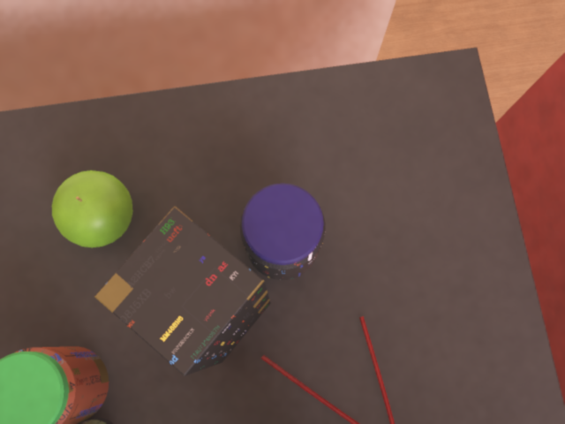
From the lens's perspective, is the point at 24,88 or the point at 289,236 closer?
the point at 289,236

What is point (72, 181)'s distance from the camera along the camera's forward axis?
21.73 inches

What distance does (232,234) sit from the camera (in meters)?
0.607

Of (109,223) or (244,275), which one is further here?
(109,223)

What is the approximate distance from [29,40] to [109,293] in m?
0.745

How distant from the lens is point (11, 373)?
459 millimetres

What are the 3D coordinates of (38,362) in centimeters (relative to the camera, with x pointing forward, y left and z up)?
(46.1, 19.8, -12.2)

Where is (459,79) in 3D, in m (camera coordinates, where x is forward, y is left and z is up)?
(0.647, -0.202, 0.151)

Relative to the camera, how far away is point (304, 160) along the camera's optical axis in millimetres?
626

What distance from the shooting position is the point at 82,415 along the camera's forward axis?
517 mm

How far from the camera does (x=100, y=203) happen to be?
544 millimetres

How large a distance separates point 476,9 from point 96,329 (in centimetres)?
151.3

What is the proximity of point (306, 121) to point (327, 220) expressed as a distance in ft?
0.378

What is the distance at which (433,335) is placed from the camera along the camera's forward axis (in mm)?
584

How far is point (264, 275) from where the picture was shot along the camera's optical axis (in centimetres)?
58.9

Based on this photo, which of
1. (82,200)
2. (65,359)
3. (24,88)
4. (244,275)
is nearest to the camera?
(244,275)

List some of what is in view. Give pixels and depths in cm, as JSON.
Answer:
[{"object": "box", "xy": [185, 295], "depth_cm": 36.3}]

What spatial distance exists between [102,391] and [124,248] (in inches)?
5.72
